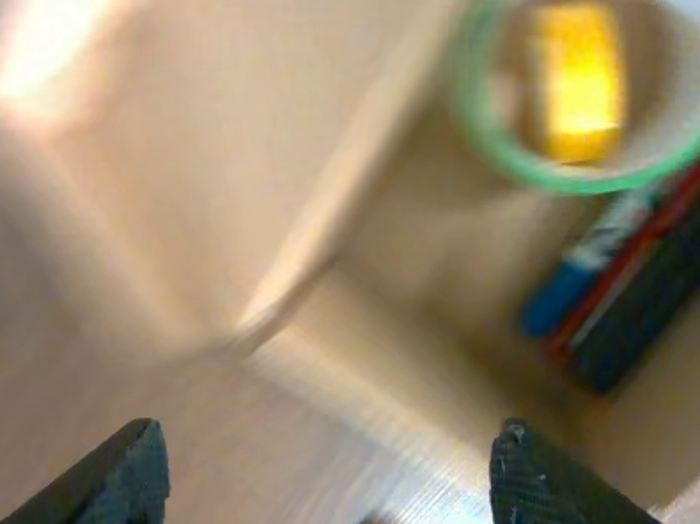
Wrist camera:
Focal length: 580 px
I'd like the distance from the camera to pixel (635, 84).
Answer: 23.5 cm.
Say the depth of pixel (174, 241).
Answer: 20.7 cm.
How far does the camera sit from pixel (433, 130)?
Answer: 26.1 cm.
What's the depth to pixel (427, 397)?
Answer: 21.9 cm.
